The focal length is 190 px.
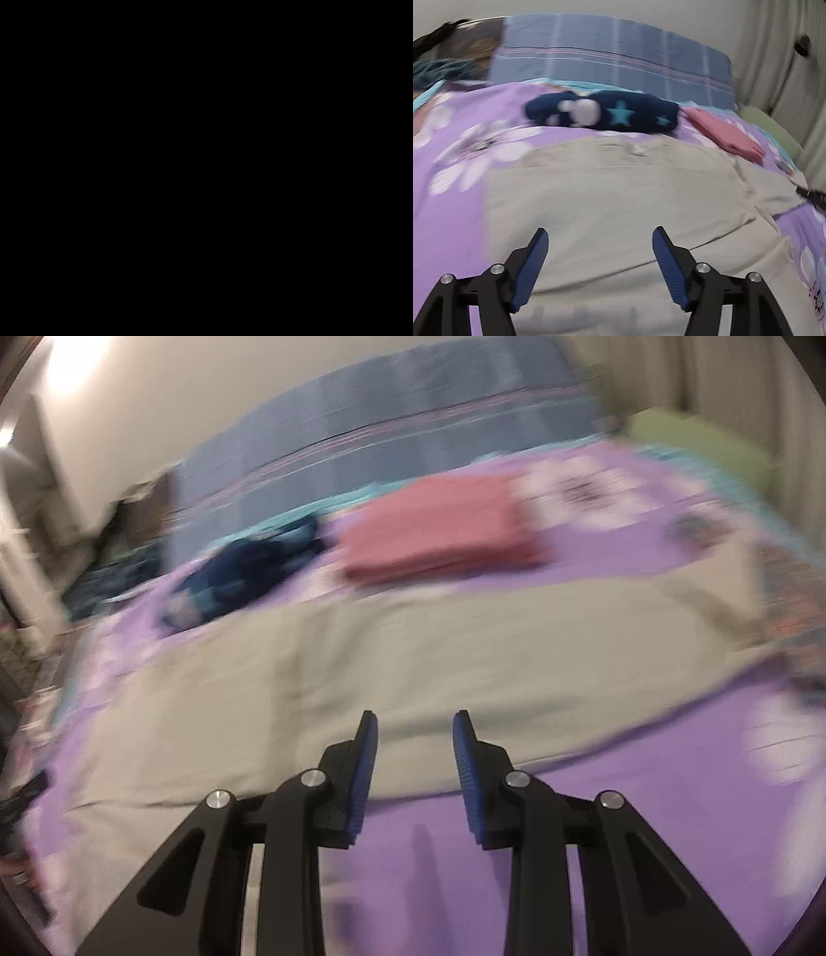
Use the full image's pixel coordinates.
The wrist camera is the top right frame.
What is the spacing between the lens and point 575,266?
0.152 meters

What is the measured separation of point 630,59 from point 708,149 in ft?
2.361

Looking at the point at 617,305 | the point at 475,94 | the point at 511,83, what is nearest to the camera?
the point at 617,305

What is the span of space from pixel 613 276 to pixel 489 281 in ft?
0.407

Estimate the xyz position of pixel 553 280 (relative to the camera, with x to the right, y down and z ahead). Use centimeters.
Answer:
(-5.4, 9.4, 13.4)

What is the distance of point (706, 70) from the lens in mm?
1053

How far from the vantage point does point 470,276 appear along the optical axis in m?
0.124

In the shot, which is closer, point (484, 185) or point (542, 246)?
point (542, 246)

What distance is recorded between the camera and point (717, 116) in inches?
29.83

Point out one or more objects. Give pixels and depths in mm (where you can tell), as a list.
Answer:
- purple flowered bedsheet [417, 222]
- blue plaid pillow [610, 50]: 842 mm
- folded pink cloth [729, 135]: 466 mm
- pale beige garment [604, 197]: 236 mm

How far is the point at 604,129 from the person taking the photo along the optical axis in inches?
16.81

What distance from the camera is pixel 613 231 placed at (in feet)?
0.652

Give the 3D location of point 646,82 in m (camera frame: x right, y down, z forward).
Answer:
(0.147, -0.442, 0.917)

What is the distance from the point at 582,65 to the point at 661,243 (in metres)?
0.882

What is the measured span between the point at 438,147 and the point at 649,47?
1.060 metres

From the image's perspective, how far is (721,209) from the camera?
275mm

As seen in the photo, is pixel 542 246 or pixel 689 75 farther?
pixel 689 75

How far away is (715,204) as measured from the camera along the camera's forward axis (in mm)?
280
